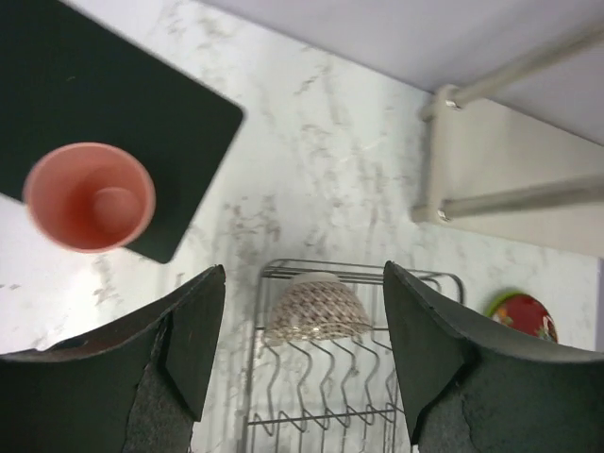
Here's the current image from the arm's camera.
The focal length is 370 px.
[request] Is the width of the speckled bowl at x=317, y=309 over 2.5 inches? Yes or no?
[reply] yes
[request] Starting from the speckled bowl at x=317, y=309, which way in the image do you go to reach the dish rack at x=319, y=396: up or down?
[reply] down
